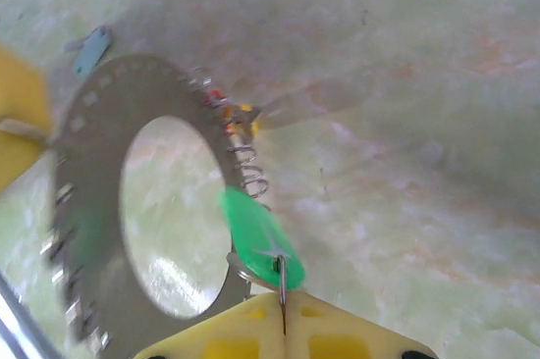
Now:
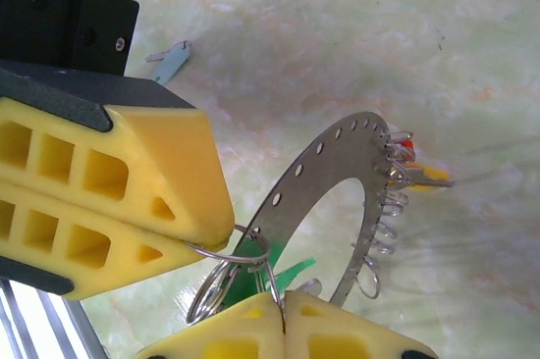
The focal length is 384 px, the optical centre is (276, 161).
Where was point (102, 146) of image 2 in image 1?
moved
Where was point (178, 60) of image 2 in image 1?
[98, 48]
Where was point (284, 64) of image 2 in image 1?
[209, 47]
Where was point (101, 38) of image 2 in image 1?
moved
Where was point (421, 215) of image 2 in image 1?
[353, 197]
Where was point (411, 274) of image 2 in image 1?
[347, 254]
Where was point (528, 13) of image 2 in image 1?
out of view
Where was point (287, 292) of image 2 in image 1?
on the gripper
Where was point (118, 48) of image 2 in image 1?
moved
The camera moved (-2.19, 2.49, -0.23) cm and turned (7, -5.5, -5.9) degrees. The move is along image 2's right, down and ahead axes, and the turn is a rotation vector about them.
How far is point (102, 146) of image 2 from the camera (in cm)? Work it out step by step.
Match in image 1: it moved, so can't triangulate
Estimated depth ≈ 8.5 cm
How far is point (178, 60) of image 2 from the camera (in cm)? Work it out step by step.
Match in image 1: (98, 48)
Lens distortion: small
Without the rotation = (98, 48) rotated by (-7, 5.5, 5.9) degrees = (155, 86)
Parallax in y = 86 − 60 = 26 px
Pixels from centre = 86 − 161 = -75 px
Depth = (focal length × move down − pixels from centre × move ahead) / parallax = (384 × 2.49 − (-75) × (-0.23)) / 26 = (956.16 − 17.25) / 26 = 938.91 / 26 = 36.1 cm
